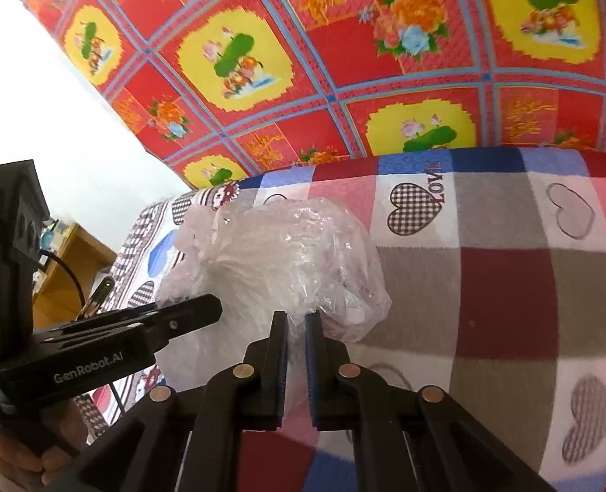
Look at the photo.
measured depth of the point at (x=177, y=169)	0.359 metres
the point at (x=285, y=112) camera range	0.239 metres
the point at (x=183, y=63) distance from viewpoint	0.198 metres
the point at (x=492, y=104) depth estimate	0.158 metres
